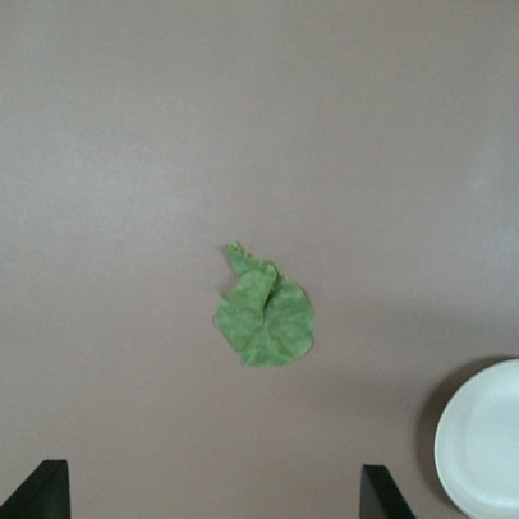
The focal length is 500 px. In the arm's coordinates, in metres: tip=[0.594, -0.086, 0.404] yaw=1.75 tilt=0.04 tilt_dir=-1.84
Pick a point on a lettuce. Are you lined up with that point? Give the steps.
Lettuce: pixel (265, 322)
Where the gripper would land: (251, 331)
Gap right in the picture ≈ 0.017 m
Gap up in the picture ≈ 0.009 m
Picture right, in the arm's axes = (cos(yaw), sin(yaw)) = (cos(1.75), sin(1.75)) = (-0.178, 0.984)
Picture up, in the arm's axes = (-sin(yaw), cos(yaw)) = (-0.984, -0.178)
Move = gap right * picture right + gap up * picture up = 0.017 * (-0.178, 0.984) + 0.009 * (-0.984, -0.178) = (-0.012, 0.015) m
New position = tip + move = (0.594, -0.086) + (-0.012, 0.015) = (0.582, -0.071) m
Length of the move = sqrt((-0.012)^2 + 0.015^2) = 0.019 m
Lined up (within 0.02 m)? 0.019 < 0.02, so yes
